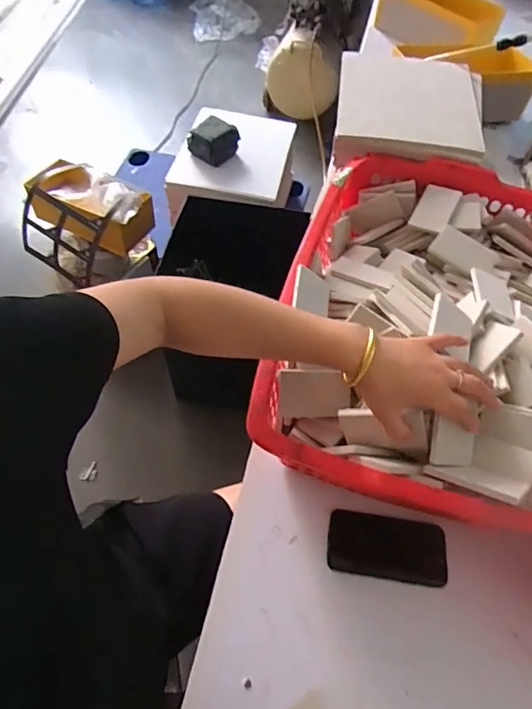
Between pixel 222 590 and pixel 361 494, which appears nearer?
pixel 222 590

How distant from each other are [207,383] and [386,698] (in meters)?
1.075

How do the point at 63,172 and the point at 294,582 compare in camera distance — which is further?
the point at 63,172

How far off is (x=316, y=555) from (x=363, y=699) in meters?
0.152

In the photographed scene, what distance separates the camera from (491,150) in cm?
104.0

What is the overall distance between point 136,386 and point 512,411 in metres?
1.257

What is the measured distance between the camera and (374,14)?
1274 mm

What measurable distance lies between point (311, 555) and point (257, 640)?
0.372 feet

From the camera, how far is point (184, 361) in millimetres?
1467

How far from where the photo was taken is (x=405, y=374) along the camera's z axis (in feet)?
1.441

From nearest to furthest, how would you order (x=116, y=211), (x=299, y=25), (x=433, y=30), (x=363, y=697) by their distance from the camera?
(x=363, y=697) → (x=116, y=211) → (x=433, y=30) → (x=299, y=25)

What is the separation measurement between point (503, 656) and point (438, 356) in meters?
0.369

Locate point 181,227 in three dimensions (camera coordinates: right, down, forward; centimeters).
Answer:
(-22.5, -33.9, 122.2)

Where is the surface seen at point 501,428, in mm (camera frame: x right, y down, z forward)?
(258, 82, 503)

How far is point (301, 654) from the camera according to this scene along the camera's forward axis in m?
0.520

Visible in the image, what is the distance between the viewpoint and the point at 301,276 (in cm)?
59.1

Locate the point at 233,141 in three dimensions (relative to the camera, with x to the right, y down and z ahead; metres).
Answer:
(-0.103, -0.679, 1.460)

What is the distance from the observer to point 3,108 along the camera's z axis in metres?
2.276

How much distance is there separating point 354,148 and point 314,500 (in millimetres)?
552

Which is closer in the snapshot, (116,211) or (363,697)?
(363,697)

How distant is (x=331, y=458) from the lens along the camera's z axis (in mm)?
462

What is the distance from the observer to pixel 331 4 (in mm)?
1900

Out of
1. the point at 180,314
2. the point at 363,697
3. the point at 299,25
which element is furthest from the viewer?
the point at 299,25
